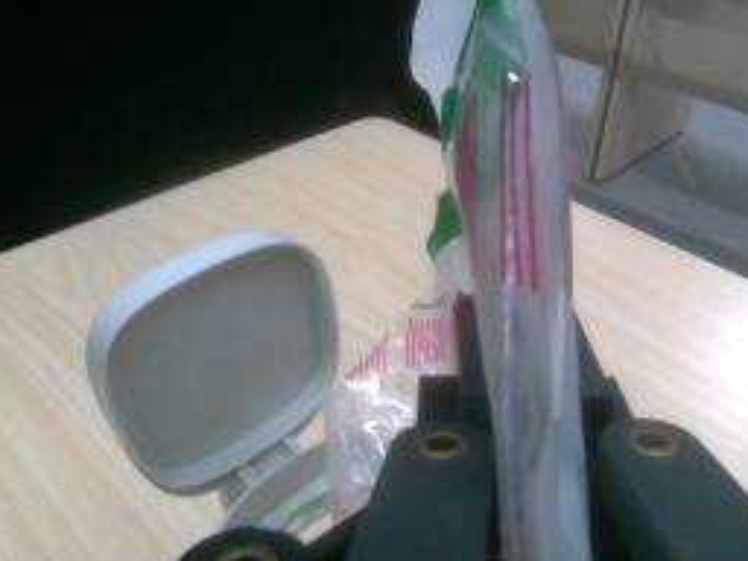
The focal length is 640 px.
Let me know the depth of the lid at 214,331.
7.1 in

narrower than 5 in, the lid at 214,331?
yes

